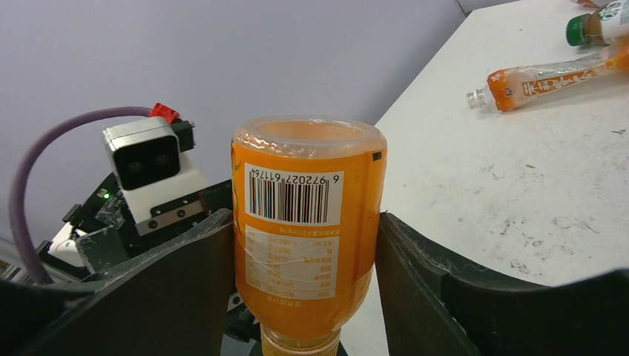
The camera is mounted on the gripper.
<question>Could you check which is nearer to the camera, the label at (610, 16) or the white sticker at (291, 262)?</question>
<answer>The white sticker</answer>
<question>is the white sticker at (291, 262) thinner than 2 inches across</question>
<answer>Yes</answer>
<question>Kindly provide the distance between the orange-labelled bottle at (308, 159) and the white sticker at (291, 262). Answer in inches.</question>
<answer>1.4 inches</answer>
